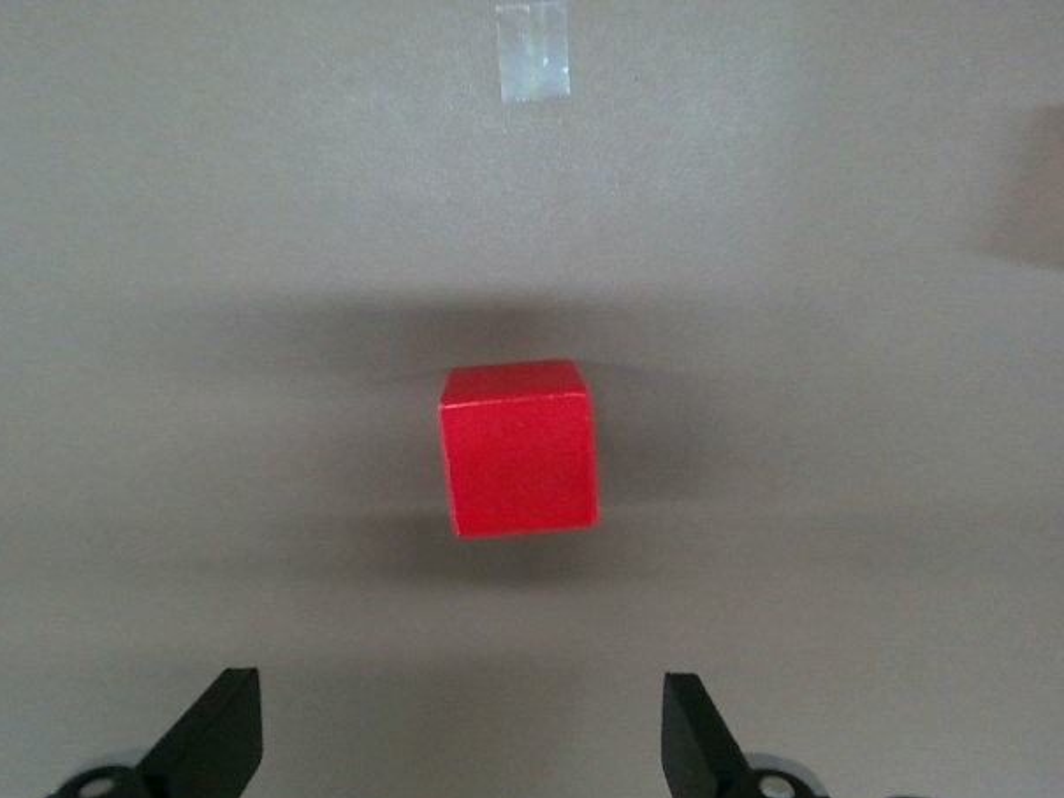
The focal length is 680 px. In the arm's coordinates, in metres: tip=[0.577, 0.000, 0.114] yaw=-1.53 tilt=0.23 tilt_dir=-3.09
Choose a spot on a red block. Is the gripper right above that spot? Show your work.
Red block: pixel (514, 420)
Where the gripper would land: (479, 489)
Offset right in the picture ≈ 0.014 m
Offset up in the picture ≈ 0.044 m
Picture right, in the arm's axes = (cos(yaw), sin(yaw)) = (cos(-1.53), sin(-1.53)) = (0.041, -0.999)
Picture up, in the arm's axes = (-sin(yaw), cos(yaw)) = (0.999, 0.041)
Move = offset right × picture right + offset up × picture up = 0.014 × (0.041, -0.999) + 0.044 × (0.999, 0.041) = (0.045, -0.012) m
Target = tip + move = (0.577, 0.000) + (0.045, -0.012) = (0.622, -0.012) m
Length of the move = √(0.045² + (-0.012)²) = 0.047 m
Lined up (within 0.02 m)? 0.047 ≥ 0.02, so no
